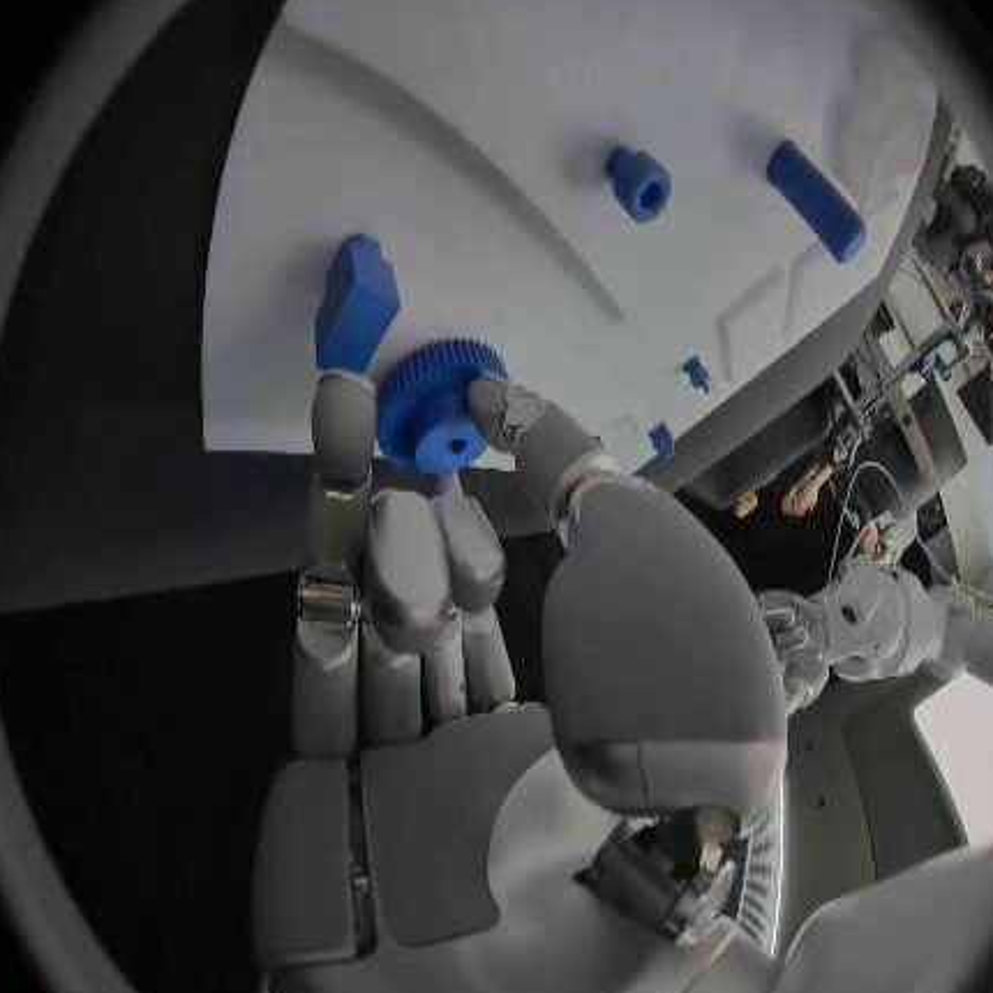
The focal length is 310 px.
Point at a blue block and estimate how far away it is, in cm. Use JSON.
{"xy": [359, 299], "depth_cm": 5.1}
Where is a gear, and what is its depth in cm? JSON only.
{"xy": [444, 405], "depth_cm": 11.7}
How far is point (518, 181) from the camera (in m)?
0.057
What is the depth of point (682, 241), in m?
0.088
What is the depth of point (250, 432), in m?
0.087
